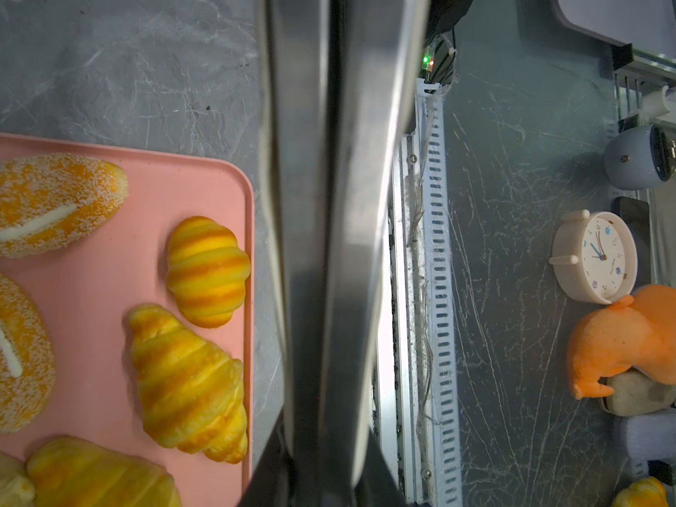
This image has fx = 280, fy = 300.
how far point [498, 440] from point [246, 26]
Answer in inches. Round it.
Best guess: 22 in.
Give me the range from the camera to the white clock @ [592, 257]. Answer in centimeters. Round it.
43 cm, roughly.
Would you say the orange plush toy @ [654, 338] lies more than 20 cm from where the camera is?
Yes
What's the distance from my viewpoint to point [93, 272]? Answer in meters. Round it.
Somewhere near 0.23 m.
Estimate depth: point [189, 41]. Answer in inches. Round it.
11 in.
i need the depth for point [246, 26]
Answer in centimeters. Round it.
Its depth is about 30 cm.
